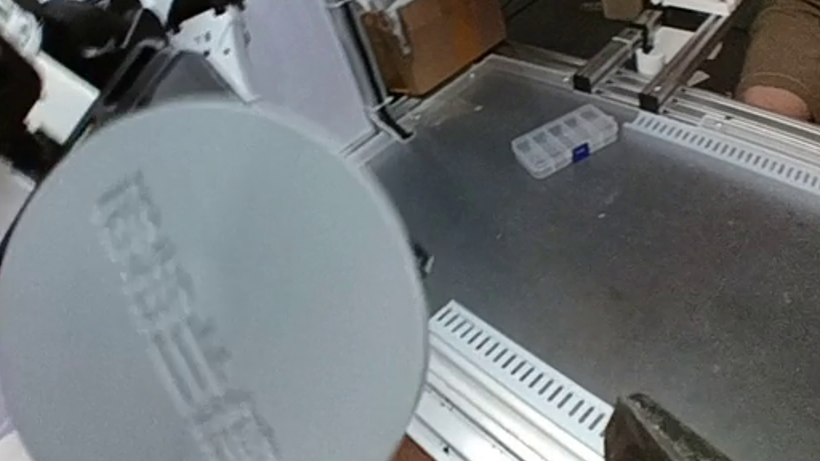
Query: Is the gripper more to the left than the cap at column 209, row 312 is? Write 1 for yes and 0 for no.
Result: 0
